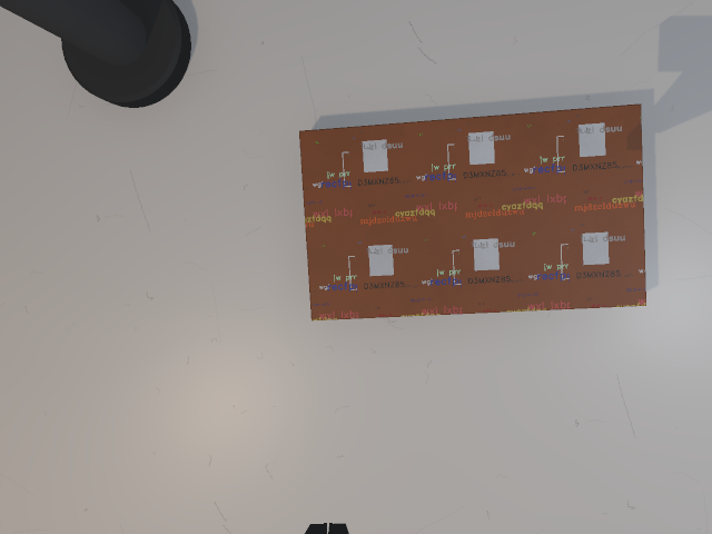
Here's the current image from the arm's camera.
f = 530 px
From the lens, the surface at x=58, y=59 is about 399 millimeters away.
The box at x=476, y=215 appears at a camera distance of 352 millimeters.
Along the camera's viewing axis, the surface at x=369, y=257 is 361 millimeters out.
